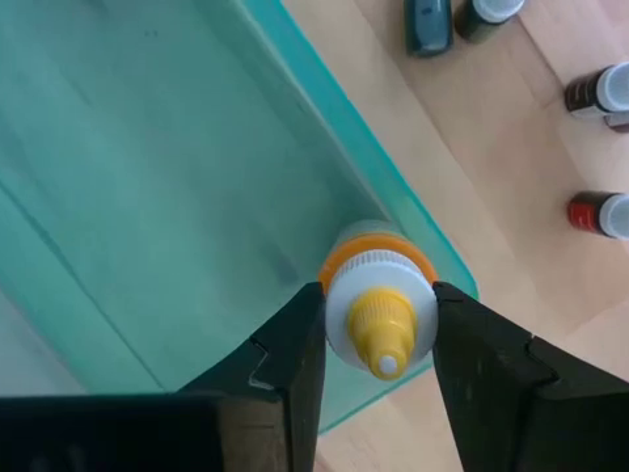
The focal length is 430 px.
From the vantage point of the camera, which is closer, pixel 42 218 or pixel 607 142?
pixel 607 142

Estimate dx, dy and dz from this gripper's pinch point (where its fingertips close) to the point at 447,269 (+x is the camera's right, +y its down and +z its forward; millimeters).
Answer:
(43, -2, 86)

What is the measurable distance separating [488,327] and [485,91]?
5.43 inches

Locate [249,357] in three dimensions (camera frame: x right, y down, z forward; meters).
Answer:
(-0.010, 0.019, 0.068)

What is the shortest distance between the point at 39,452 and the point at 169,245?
0.557 ft

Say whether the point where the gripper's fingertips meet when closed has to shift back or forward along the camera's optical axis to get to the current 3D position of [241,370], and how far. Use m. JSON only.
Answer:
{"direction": "back", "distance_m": 0.044}

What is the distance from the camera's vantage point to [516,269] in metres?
0.192

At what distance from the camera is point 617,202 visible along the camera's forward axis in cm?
15.7

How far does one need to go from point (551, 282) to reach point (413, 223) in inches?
2.80

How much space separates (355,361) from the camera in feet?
0.324

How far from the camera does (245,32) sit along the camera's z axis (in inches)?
7.28

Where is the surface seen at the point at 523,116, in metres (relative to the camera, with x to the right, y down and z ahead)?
(0.093, -0.053, 0.182)

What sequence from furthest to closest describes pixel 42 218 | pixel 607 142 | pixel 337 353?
pixel 42 218
pixel 607 142
pixel 337 353

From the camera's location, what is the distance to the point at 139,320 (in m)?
0.207

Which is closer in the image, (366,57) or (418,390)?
(366,57)

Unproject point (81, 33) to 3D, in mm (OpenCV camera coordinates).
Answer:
(-100, -87, 189)

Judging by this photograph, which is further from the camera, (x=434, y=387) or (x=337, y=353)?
(x=434, y=387)

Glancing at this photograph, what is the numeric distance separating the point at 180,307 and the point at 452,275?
0.128 m

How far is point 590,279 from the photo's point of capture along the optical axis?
191mm

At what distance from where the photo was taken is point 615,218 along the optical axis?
15.6 cm

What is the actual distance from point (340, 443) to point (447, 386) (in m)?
0.138

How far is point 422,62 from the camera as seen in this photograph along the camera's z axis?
18.2cm

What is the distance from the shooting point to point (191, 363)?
20.8 centimetres

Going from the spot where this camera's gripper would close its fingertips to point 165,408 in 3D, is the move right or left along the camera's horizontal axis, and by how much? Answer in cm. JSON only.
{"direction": "left", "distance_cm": 3.0}

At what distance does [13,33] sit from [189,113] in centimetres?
8.1

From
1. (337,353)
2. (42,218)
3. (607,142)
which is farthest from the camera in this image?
(42,218)

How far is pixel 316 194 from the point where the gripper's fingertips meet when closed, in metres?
0.094
